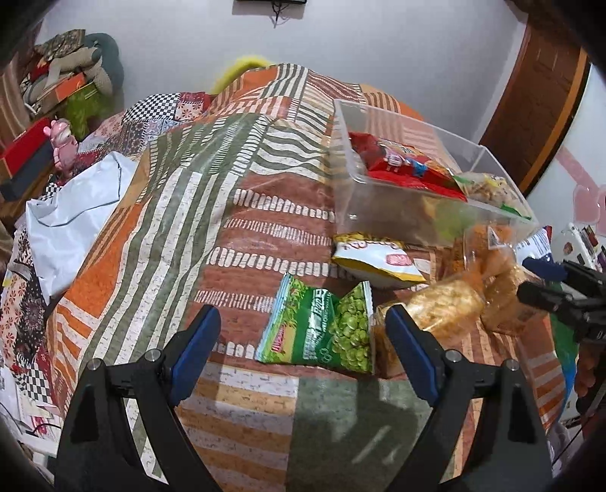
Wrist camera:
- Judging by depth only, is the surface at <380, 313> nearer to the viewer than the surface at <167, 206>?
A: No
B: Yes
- B
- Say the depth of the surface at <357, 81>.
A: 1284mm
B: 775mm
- A
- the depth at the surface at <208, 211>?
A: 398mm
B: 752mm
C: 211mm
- C
